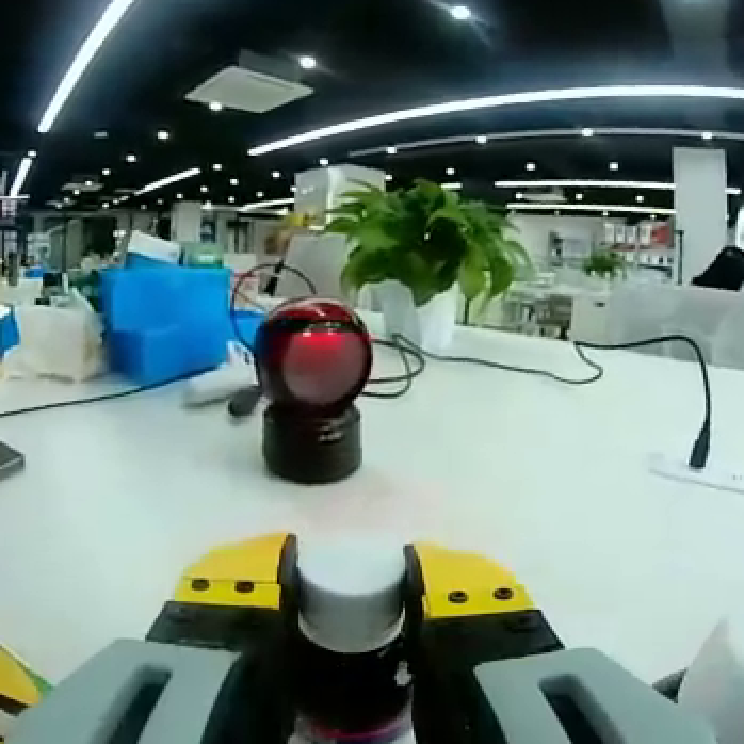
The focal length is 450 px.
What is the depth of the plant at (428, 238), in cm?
77.3
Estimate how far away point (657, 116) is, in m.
3.598
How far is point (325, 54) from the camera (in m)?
3.417
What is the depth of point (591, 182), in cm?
469.7
